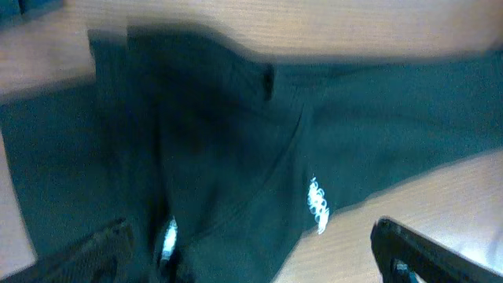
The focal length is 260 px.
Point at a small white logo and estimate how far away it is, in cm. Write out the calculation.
Pixel: (317, 203)
Endpoints: (311, 180), (324, 229)
Span in pixels = √((324 - 311)² + (229 - 180)²) = 51 px
Actual span ≈ 4.8 cm
Distance = focal length · actual span / span in pixels = 260 · 4.8 / 51 = 24.5 cm
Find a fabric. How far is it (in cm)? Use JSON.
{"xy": [200, 136], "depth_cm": 22.1}
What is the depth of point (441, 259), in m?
0.06
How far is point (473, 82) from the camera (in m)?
0.37
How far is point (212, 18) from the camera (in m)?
0.25
